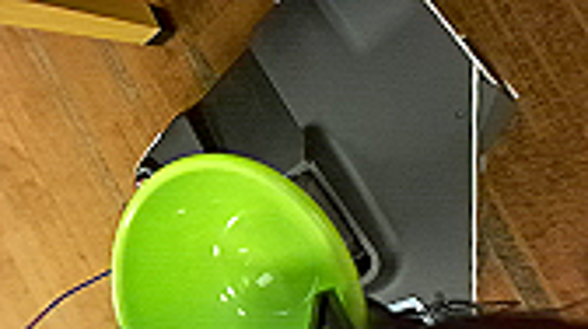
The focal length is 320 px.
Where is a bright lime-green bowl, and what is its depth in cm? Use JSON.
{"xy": [229, 250], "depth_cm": 16.5}
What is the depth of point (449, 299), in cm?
37.1
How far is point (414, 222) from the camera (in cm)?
40.0
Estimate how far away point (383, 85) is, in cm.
40.3
